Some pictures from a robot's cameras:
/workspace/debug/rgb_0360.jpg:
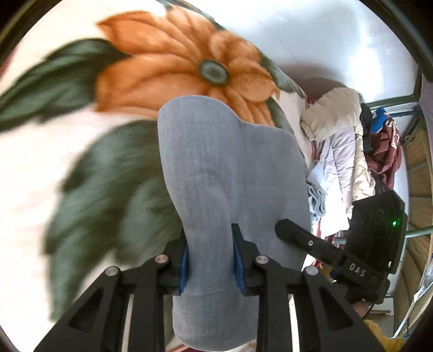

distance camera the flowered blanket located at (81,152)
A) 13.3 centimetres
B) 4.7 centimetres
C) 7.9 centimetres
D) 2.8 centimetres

A

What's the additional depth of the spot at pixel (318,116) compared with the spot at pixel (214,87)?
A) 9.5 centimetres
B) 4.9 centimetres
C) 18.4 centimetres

C

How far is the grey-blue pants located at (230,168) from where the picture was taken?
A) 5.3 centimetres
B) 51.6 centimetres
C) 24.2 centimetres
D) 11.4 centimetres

D

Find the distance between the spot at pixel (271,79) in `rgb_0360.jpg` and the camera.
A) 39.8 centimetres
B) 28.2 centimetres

A

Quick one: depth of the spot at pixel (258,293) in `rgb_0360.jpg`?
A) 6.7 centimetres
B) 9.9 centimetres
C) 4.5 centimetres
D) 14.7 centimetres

A

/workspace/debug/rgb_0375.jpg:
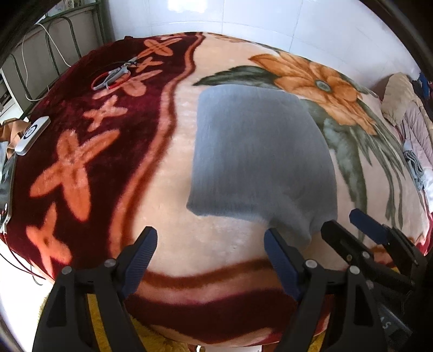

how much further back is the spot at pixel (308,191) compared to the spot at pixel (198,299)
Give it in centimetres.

2.0 centimetres

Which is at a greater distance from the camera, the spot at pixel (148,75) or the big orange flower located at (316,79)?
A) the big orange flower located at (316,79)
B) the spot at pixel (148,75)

A

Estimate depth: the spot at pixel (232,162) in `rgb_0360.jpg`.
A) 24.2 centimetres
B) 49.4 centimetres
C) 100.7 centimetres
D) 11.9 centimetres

D

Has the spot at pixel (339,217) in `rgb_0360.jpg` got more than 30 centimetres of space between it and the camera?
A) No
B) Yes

B

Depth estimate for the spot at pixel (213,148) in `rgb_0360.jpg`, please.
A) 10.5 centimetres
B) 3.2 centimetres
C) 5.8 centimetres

A

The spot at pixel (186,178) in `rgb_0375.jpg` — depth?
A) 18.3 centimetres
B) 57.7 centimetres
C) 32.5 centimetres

A

